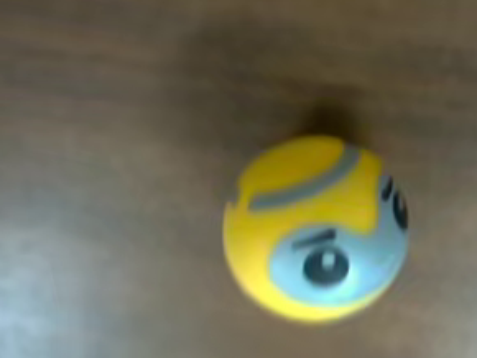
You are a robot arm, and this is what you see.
The real width of the small yellow ball toy is roughly 5 centimetres.
In camera coordinates, the small yellow ball toy has a depth of 15 centimetres.
